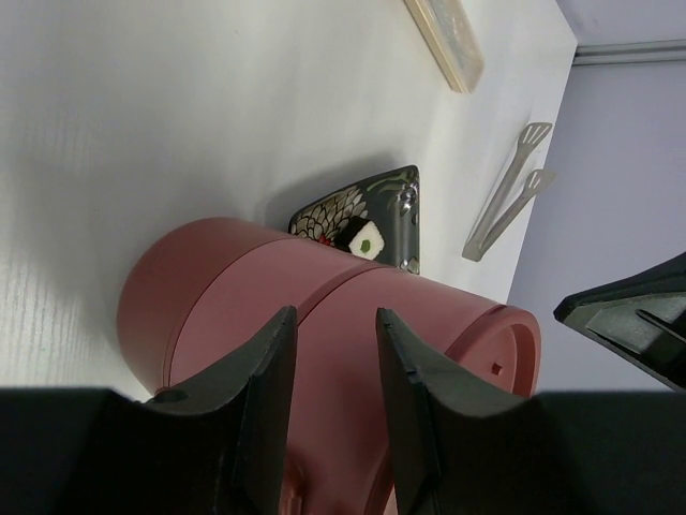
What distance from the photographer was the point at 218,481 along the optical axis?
0.202 ft

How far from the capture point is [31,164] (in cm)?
22.9

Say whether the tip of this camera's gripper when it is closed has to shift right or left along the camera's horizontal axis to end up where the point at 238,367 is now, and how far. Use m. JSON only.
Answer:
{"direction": "left", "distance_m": 0.021}

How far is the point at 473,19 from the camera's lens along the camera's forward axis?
50.6 cm

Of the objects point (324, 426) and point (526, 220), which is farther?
point (526, 220)

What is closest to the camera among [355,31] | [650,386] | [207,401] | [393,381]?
[207,401]

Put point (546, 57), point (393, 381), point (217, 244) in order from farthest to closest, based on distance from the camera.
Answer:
1. point (546, 57)
2. point (217, 244)
3. point (393, 381)

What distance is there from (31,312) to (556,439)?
0.296m

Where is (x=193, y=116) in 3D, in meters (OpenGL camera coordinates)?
(-0.105, 0.100, -0.288)

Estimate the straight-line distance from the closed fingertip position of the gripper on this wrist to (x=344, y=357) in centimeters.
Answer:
2.2

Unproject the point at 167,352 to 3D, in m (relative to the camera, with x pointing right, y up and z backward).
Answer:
(-0.094, -0.048, -0.220)

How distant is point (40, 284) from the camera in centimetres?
24.7

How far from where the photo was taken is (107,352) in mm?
286

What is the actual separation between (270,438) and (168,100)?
0.828 ft

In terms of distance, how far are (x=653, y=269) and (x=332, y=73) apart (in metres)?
0.286

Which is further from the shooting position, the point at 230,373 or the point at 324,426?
the point at 324,426

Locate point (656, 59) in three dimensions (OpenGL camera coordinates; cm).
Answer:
(57.0, 36.9, -75.6)

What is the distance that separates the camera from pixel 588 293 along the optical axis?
214 millimetres

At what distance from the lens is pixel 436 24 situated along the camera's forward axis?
0.426 meters

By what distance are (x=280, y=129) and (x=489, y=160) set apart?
40.0 cm

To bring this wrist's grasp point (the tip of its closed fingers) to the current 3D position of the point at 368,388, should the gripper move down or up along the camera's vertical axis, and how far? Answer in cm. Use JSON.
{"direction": "down", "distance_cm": 2.7}

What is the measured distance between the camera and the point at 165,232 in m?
0.295

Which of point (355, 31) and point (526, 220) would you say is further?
point (526, 220)

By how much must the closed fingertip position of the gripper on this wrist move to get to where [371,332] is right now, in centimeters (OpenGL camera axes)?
(1.3, -0.9, -1.8)

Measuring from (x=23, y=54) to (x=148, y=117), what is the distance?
2.66 inches

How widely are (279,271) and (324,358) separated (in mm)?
61

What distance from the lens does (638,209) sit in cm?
77.3
